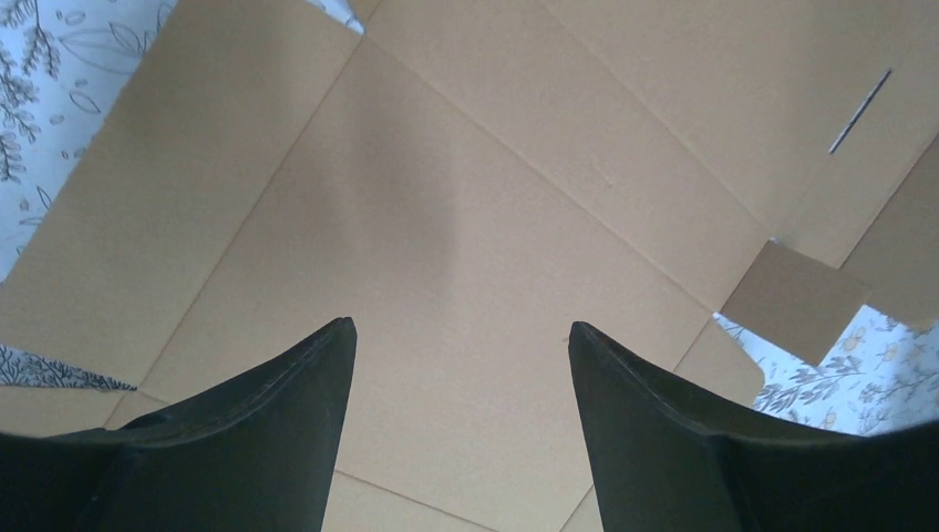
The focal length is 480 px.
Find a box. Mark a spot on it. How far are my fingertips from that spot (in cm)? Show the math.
Where the fingertips would meet: pixel (465, 331), depth ~ 14.9 cm
Box: pixel (484, 174), depth ~ 22.8 cm
Forward = object depth - fingertip depth = 22.8 - 14.9 = 7.9 cm
Right of the fingertips ~ 0.8 cm
Down from the fingertips ~ -6.5 cm
Distance = sqrt(forward**2 + right**2 + down**2) = sqrt(7.9**2 + 0.8**2 + (-6.5)**2) = 10.3 cm
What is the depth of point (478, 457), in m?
0.268
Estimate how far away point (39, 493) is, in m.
0.044
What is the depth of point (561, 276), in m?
0.255
